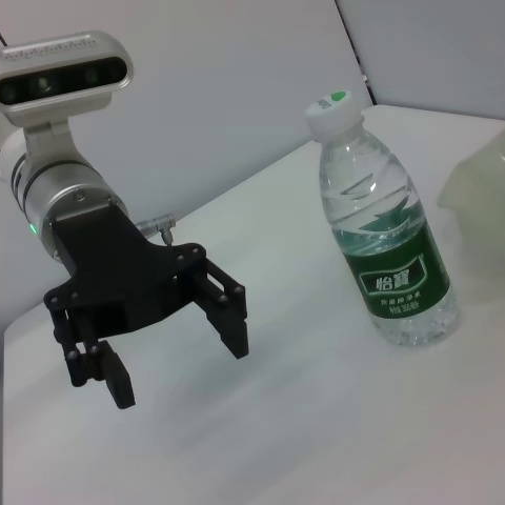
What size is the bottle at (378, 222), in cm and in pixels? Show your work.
Real span ≈ 18.0 cm
Edge pixels: (327, 96), (428, 342)
Span in pixels = √((428 − 327)² + (342 − 96)²) = 266 px
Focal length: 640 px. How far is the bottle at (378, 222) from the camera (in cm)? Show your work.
Distance from the camera = focal length × real span / span in pixels = 640 × 18.0 / 266 = 43.3 cm
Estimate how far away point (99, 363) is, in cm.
31.8
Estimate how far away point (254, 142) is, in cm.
89.7
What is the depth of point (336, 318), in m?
0.512
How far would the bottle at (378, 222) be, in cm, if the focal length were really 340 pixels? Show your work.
Distance from the camera = focal length × real span / span in pixels = 340 × 18.0 / 266 = 23.0 cm
